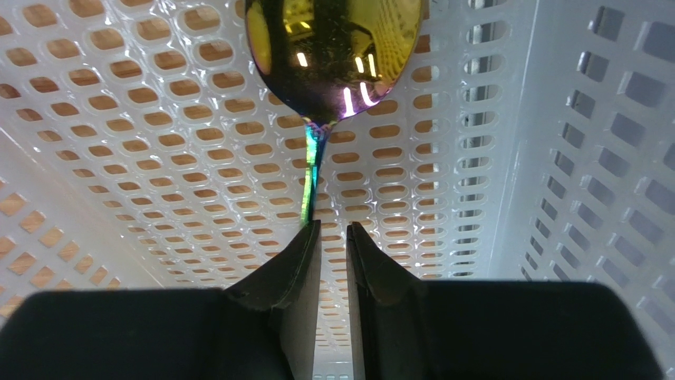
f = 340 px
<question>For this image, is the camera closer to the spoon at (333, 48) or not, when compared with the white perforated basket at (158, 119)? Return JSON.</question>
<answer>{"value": true}</answer>
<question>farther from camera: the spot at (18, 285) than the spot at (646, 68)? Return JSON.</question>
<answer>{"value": true}</answer>
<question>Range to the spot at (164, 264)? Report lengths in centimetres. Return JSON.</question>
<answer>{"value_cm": 19.0}</answer>
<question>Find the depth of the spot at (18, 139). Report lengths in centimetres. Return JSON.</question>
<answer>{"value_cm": 13.2}</answer>
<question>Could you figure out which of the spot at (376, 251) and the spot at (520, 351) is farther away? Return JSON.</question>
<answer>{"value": "spot at (376, 251)"}</answer>
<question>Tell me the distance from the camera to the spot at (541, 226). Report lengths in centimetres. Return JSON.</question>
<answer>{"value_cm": 12.6}</answer>
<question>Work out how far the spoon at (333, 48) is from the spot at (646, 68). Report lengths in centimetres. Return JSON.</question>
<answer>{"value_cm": 7.0}</answer>
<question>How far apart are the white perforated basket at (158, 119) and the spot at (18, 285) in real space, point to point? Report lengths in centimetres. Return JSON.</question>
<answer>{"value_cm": 9.6}</answer>
